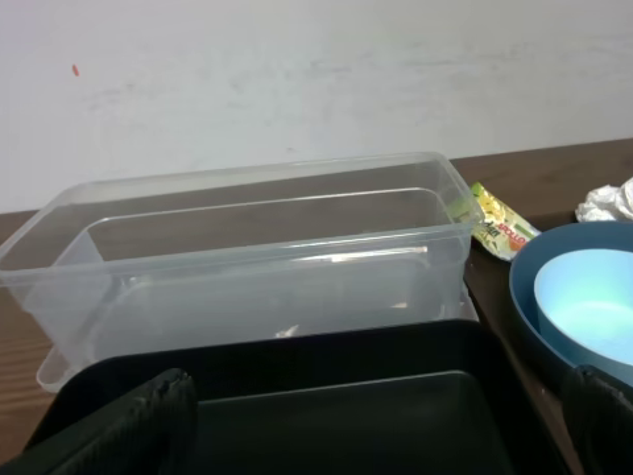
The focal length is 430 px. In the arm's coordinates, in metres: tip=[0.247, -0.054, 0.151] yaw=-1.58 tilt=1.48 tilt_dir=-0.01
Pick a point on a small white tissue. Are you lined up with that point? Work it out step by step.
Small white tissue: at (612, 203)
Going straight down, the gripper lands: below the picture
Error right in the picture: about 0.234 m
Error up in the picture: about 0.321 m
Picture right, in the arm's axes = (cos(yaw), sin(yaw)) = (cos(-1.58), sin(-1.58)) = (-0.009, -1.000)
Picture up, in the arm's axes = (-sin(yaw), cos(yaw)) = (1.000, -0.009)
Move = error right * picture right + error up * picture up = 0.234 * (-0.009, -1.000) + 0.321 * (1.000, -0.009) = (0.319, -0.237) m
Target = tip + move = (0.247, -0.054) + (0.319, -0.237) = (0.566, -0.291) m
Length of the move = sqrt(0.319^2 + (-0.237)^2) = 0.397 m
Lined up (within 0.02 m)? 0.397 >= 0.02, so no
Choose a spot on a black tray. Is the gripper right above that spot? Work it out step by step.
Black tray: at (397, 400)
Going straight down, the gripper lands: below the picture
Error right in the picture: about 0.011 m
Error up in the picture: about 0.124 m
Picture right, in the arm's axes = (cos(yaw), sin(yaw)) = (cos(-1.58), sin(-1.58)) = (-0.009, -1.000)
Picture up, in the arm's axes = (-sin(yaw), cos(yaw)) = (1.000, -0.009)
Move = error right * picture right + error up * picture up = 0.011 * (-0.009, -1.000) + 0.124 * (1.000, -0.009) = (0.124, -0.012) m
Target = tip + move = (0.247, -0.054) + (0.124, -0.012) = (0.371, -0.066) m
Length of the move = sqrt(0.124^2 + (-0.012)^2) = 0.125 m
Lined up (within 0.02 m)? 0.125 >= 0.02, so no
